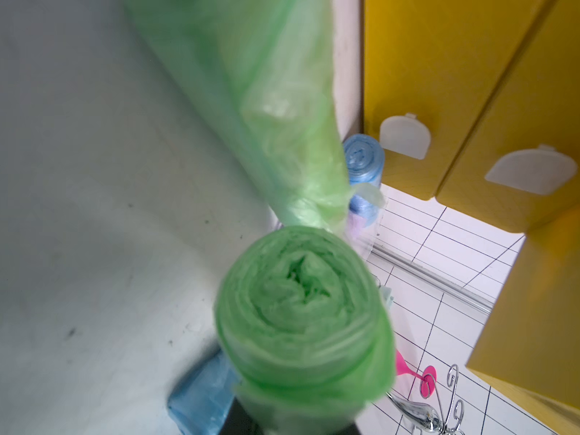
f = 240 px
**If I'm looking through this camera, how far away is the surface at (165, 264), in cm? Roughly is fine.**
Close to 8 cm.

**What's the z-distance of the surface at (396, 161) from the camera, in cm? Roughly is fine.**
It's 21 cm away.

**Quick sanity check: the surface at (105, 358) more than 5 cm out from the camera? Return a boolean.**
True

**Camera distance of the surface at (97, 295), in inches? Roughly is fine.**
Its depth is about 3 in.

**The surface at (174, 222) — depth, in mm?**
Roughly 79 mm.

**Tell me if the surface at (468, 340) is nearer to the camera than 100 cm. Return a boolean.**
True

